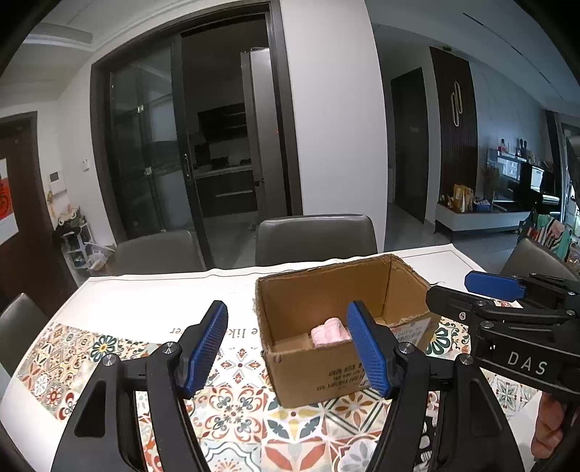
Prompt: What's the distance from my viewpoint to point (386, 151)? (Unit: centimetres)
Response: 122.6 cm

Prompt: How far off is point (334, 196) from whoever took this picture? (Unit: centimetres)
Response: 136.7 cm

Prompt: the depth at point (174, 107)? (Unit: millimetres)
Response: 1138 mm

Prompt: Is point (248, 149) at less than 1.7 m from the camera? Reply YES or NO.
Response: NO

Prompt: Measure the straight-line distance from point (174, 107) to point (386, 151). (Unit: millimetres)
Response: 1423 mm

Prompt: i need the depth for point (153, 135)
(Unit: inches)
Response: 48.6 in

